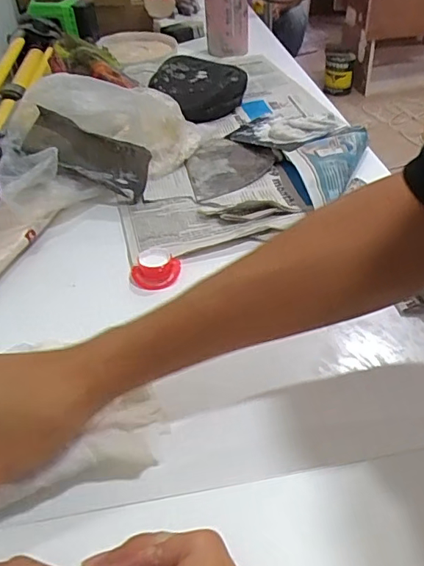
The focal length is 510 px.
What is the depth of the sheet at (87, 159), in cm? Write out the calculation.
Endpoints: (28, 130), (147, 180)
Real size ~ 13.8 cm
Size in pixels = sqrt((147 - 28)**2 + (180 - 130)**2) = 129 px
Depth = focal length * real size / size in pixels = 510 * 13.8 / 129 = 54.6 cm
